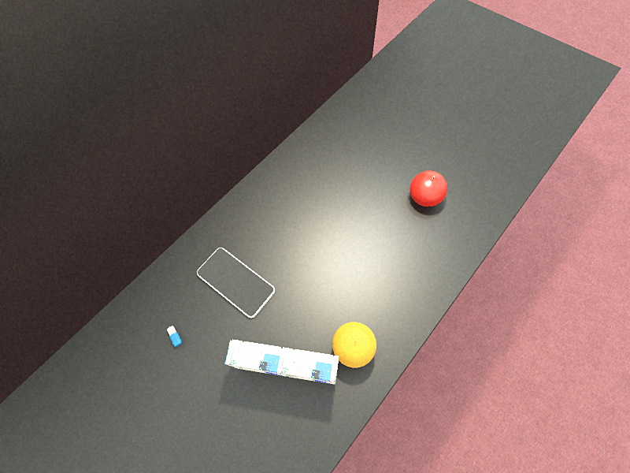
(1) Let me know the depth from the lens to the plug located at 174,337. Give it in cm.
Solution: 68 cm
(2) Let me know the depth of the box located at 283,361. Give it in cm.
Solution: 57 cm
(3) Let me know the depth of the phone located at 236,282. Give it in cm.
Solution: 72 cm
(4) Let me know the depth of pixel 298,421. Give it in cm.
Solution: 62 cm
